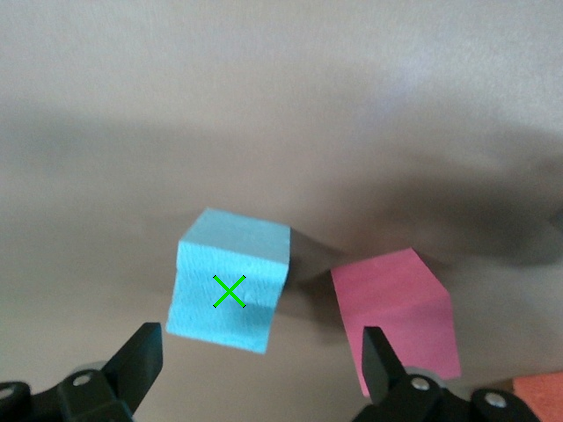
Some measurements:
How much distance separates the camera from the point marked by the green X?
18.3 cm.
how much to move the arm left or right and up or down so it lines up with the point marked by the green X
Left: 1.9 cm; up: 1.9 cm.
